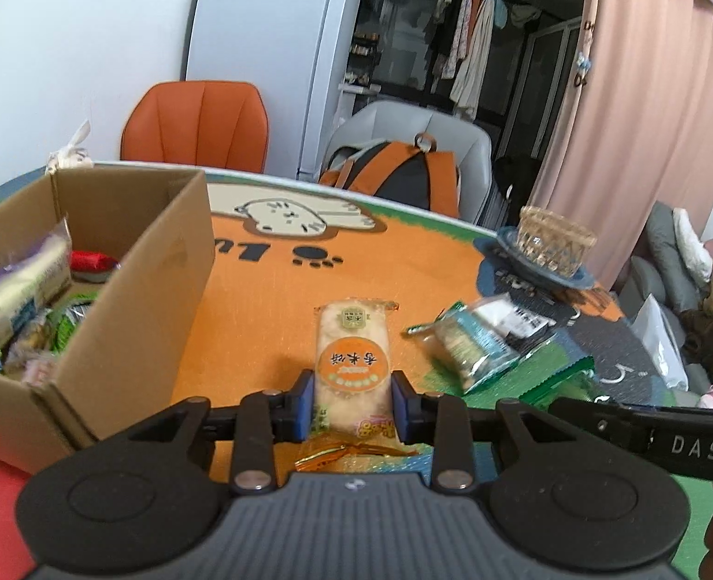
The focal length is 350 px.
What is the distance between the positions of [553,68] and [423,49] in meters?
1.261

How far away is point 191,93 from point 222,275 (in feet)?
3.123

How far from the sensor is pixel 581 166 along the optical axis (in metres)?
1.332

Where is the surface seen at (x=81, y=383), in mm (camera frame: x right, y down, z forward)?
(-88, 29, 81)

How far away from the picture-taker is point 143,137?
0.827m

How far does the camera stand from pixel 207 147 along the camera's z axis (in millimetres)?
957

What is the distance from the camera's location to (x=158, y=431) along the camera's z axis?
0.076 m

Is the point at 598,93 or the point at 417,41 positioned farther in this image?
the point at 417,41

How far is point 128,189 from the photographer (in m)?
0.216

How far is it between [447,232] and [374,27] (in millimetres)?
3104

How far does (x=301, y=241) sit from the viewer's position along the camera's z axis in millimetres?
380

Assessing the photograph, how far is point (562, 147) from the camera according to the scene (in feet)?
4.241

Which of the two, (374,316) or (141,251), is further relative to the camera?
(374,316)

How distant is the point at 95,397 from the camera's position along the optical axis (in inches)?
3.48

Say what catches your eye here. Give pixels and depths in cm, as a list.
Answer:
- long rice cracker packet (351, 354): 15.1 cm
- mat (265, 284): 29.9 cm

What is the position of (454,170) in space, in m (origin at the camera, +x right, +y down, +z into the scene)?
(0.239, -0.291, 0.787)

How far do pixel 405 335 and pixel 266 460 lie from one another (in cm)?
22.1
